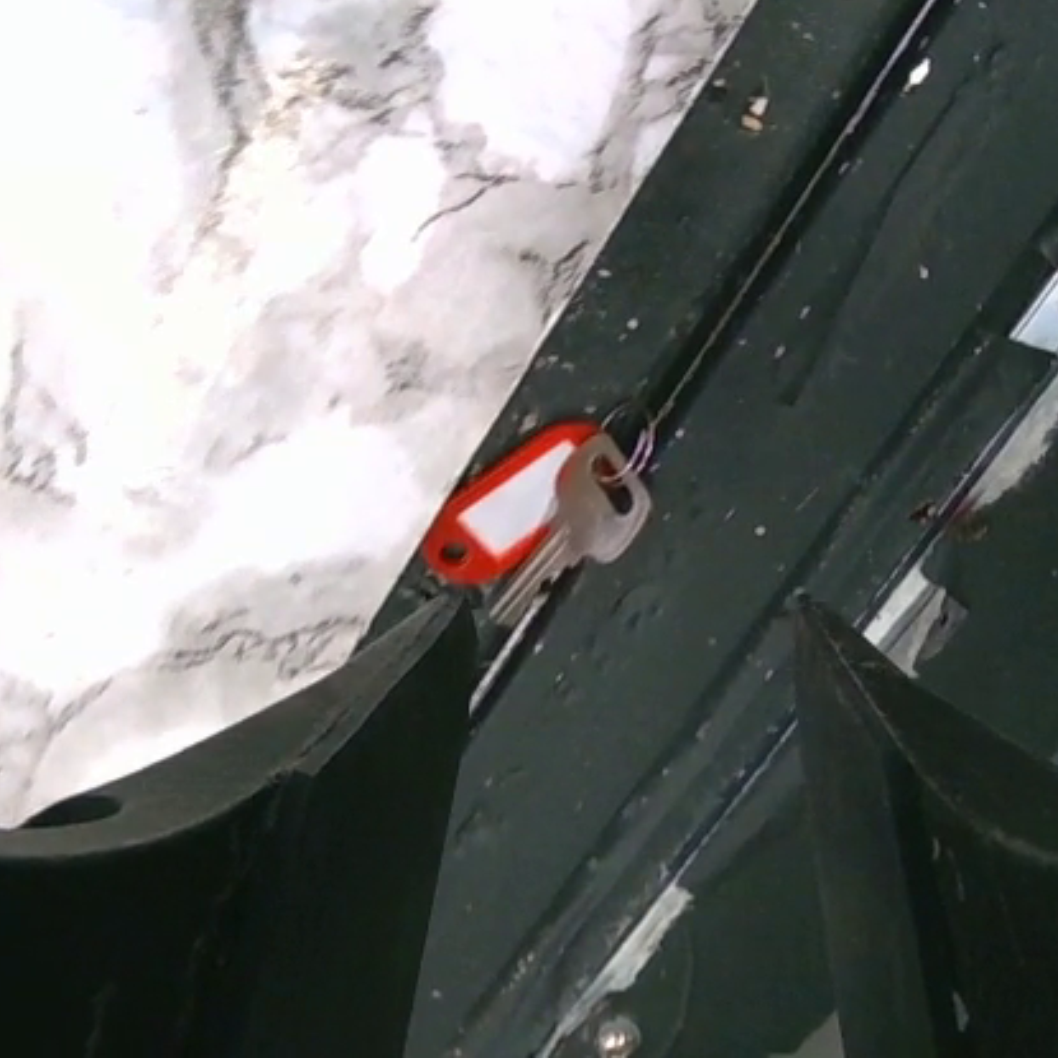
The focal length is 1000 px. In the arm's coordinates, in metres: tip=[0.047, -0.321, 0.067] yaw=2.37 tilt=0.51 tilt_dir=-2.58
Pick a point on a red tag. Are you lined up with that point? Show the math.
Red tag: pixel (488, 529)
Spot straight below the gripper: (612, 448)
Gap right in the picture ≈ -0.026 m
Gap up in the picture ≈ -0.018 m
Picture right, in the arm's axes = (cos(yaw), sin(yaw)) = (cos(2.37), sin(2.37)) = (-0.717, 0.697)
Picture up, in the arm's axes = (-sin(yaw), cos(yaw)) = (-0.697, -0.717)
Move = gap right × picture right + gap up × picture up = -0.026 × (-0.717, 0.697) + (-0.018) × (-0.697, -0.717) = (0.031, -0.005) m
New position = tip + move = (0.047, -0.321) + (0.031, -0.005) = (0.078, -0.326) m
Distance to move = √(0.031² + (-0.005)²) = 0.031 m
Lined up (within 0.02 m)? 0.031 ≥ 0.02, so no
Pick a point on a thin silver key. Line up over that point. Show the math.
Thin silver key: pixel (602, 503)
Spot straight below the gripper: (612, 448)
Gap right in the picture ≈ -0.002 m
Gap up in the picture ≈ -0.012 m
Picture right, in the arm's axes = (cos(yaw), sin(yaw)) = (cos(2.37), sin(2.37)) = (-0.717, 0.697)
Picture up, in the arm's axes = (-sin(yaw), cos(yaw)) = (-0.697, -0.717)
Move = gap right × picture right + gap up × picture up = -0.002 × (-0.717, 0.697) + (-0.012) × (-0.697, -0.717) = (0.010, 0.007) m
New position = tip + move = (0.047, -0.321) + (0.010, 0.007) = (0.057, -0.314) m
Distance to move = √(0.010² + 0.007²) = 0.012 m
Lined up before the move (within 0.02 m)? 0.012 < 0.02, so yes
